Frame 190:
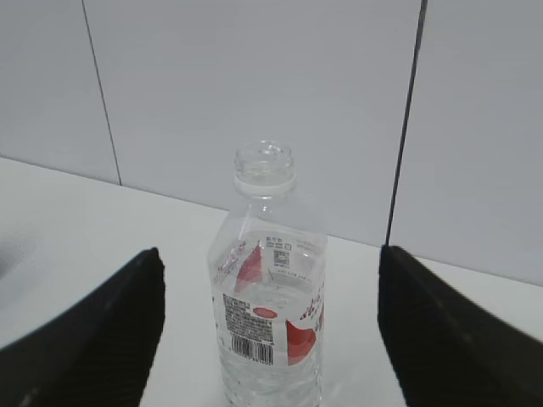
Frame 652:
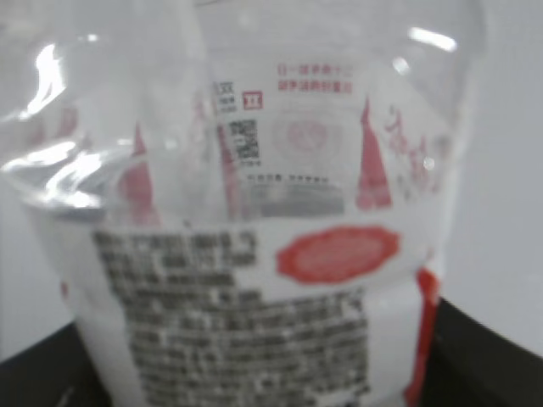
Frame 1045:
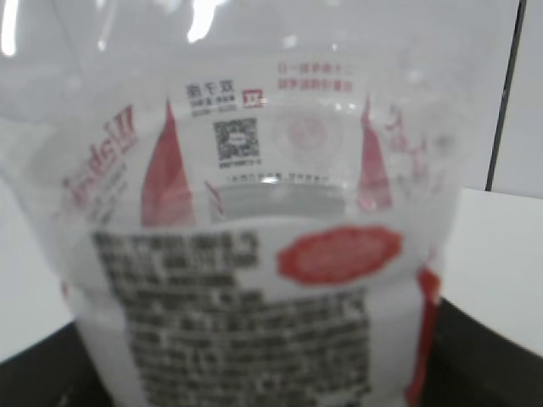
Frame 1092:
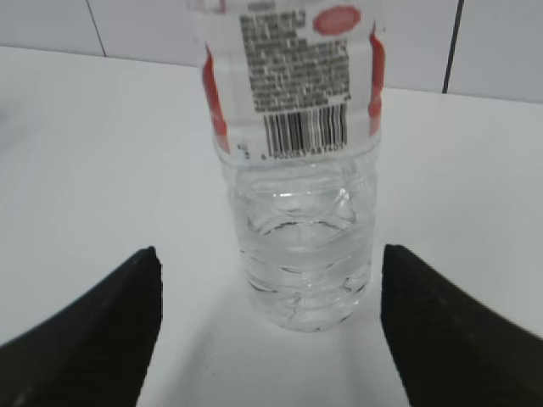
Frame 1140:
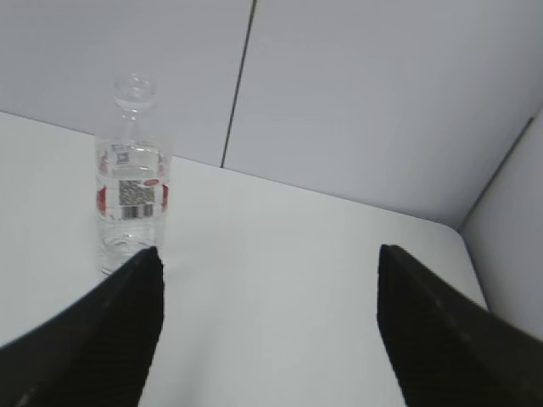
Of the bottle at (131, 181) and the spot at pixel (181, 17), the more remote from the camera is the spot at pixel (181, 17).
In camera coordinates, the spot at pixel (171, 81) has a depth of 58.6 cm.
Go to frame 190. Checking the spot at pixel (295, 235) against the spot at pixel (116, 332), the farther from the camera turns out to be the spot at pixel (295, 235).
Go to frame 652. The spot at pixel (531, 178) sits 31.2 cm from the camera.
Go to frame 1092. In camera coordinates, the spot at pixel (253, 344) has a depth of 21.2 cm.
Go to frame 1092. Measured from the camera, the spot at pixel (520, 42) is 34.0 cm away.
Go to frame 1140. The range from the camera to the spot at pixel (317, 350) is 42.4 cm.
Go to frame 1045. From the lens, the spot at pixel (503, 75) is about 26.3 cm away.
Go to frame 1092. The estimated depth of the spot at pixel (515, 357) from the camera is 6.7 cm.
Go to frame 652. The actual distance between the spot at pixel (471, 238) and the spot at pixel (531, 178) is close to 6.2 cm.
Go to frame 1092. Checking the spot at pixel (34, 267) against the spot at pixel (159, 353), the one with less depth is the spot at pixel (159, 353).
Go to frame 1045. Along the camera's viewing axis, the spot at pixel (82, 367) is 6.6 cm out.
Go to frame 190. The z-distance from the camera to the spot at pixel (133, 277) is 9.9 cm.
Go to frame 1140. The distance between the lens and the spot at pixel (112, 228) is 37.5 cm.
